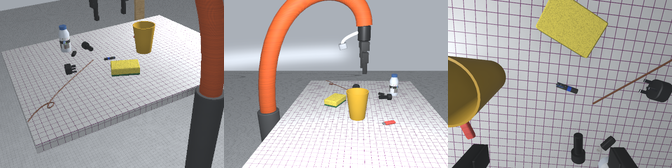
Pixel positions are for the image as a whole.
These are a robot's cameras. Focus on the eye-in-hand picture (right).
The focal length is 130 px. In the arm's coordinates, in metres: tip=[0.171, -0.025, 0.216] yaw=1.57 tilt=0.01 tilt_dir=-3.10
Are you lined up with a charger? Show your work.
Charger: pixel (658, 90)
Going straight down, the gripper lands at: (554, 94)
Gap right in the image ~ 0.190 m
Gap up in the image ~ 0.024 m
Image right, in the arm's axes = (cos(yaw), sin(yaw)) = (cos(1.57), sin(1.57)) = (0.001, 1.000)
Image up, in the arm's axes = (-sin(yaw), cos(yaw)) = (-1.000, 0.001)
Move = gap right * image right + gap up * image up = 0.190 * (0.001, 1.000) + 0.024 * (-1.000, 0.001) = (-0.024, 0.190) m
New position = tip + move = (0.171, -0.025) + (-0.024, 0.190) = (0.147, 0.165) m
Distance to move = sqrt((-0.024)**2 + 0.190**2) = 0.192 m
Lined up (within 0.02 m)? 0.192 >= 0.02, so no
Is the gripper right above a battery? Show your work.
Battery: pixel (567, 88)
Going straight down, the gripper lands at: (554, 94)
Gap right in the image ~ 0.025 m
Gap up in the image ~ 0.018 m
Image right, in the arm's axes = (cos(yaw), sin(yaw)) = (cos(1.57), sin(1.57)) = (0.001, 1.000)
Image up, in the arm's axes = (-sin(yaw), cos(yaw)) = (-1.000, 0.001)
Move = gap right * image right + gap up * image up = 0.025 * (0.001, 1.000) + 0.018 * (-1.000, 0.001) = (-0.018, 0.025) m
New position = tip + move = (0.171, -0.025) + (-0.018, 0.025) = (0.153, 0.000) m
Distance to move = sqrt((-0.018)**2 + 0.025**2) = 0.031 m
Lined up (within 0.02 m)? 0.031 >= 0.02, so no
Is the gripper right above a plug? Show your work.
Plug: pixel (606, 145)
Going straight down, the gripper lands at: (554, 94)
Gap right in the image ~ 0.116 m
Gap up in the image ~ -0.109 m
Image right, in the arm's axes = (cos(yaw), sin(yaw)) = (cos(1.57), sin(1.57)) = (0.001, 1.000)
Image up, in the arm's axes = (-sin(yaw), cos(yaw)) = (-1.000, 0.001)
Move = gap right * image right + gap up * image up = 0.116 * (0.001, 1.000) + (-0.109) * (-1.000, 0.001) = (0.109, 0.116) m
New position = tip + move = (0.171, -0.025) + (0.109, 0.116) = (0.280, 0.091) m
Distance to move = sqrt(0.109**2 + 0.116**2) = 0.159 m
Lined up (within 0.02 m)? 0.159 >= 0.02, so no
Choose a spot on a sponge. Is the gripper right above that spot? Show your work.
Sponge: pixel (571, 25)
Going straight down, the gripper lands at: (554, 94)
Gap right in the image ~ 0.026 m
Gap up in the image ~ 0.128 m
Image right, in the arm's axes = (cos(yaw), sin(yaw)) = (cos(1.57), sin(1.57)) = (0.001, 1.000)
Image up, in the arm's axes = (-sin(yaw), cos(yaw)) = (-1.000, 0.001)
Move = gap right * image right + gap up * image up = 0.026 * (0.001, 1.000) + 0.128 * (-1.000, 0.001) = (-0.128, 0.026) m
New position = tip + move = (0.171, -0.025) + (-0.128, 0.026) = (0.043, 0.001) m
Distance to move = sqrt((-0.128)**2 + 0.026**2) = 0.131 m
Lined up (within 0.02 m)? 0.131 >= 0.02, so no
